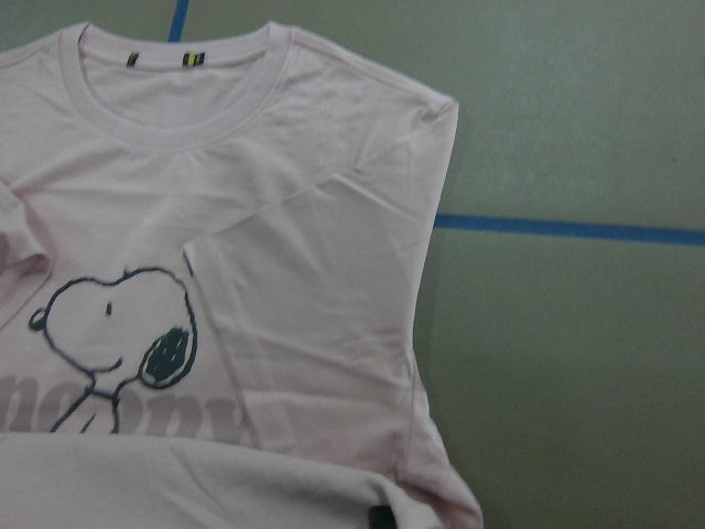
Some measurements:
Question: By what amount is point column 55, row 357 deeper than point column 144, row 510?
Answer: about 5.0 cm

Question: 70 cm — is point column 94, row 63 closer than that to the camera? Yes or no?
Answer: yes

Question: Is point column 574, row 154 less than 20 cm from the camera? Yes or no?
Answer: no

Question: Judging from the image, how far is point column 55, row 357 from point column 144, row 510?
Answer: about 12.0 cm

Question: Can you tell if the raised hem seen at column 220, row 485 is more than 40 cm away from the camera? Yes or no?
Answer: no

